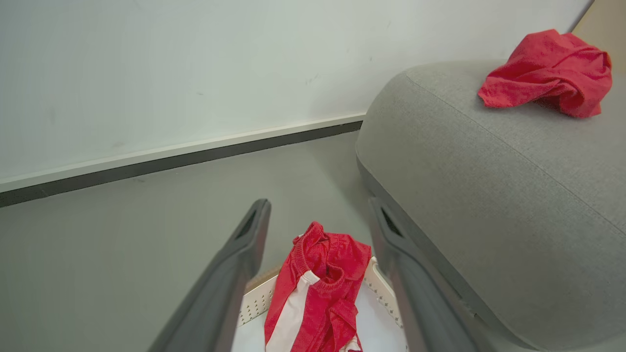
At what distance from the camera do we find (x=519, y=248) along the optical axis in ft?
1.116

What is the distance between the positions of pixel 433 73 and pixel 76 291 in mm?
785

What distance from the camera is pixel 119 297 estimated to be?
0.417 metres

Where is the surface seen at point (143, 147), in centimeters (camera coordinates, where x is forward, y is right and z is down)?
(56.8, -41.2, -9.3)

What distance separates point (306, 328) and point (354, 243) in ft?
0.501

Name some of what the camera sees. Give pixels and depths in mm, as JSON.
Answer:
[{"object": "garment", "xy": [318, 288], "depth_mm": 353}]

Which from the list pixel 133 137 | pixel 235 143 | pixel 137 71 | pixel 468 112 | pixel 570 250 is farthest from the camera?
pixel 235 143

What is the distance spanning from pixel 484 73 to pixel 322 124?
45.4 cm

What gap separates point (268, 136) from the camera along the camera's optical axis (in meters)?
0.710

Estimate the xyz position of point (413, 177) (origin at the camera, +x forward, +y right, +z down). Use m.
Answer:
(0.472, 0.200, -0.017)

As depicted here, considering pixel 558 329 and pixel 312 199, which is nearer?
pixel 558 329

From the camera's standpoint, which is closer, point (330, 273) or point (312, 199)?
point (330, 273)

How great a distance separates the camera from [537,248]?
1.056 ft

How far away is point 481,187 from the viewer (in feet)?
1.211

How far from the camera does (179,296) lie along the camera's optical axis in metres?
0.434

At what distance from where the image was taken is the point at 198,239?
51.6 cm

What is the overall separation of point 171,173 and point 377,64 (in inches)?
26.68

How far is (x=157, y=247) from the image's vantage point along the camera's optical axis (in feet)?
1.608
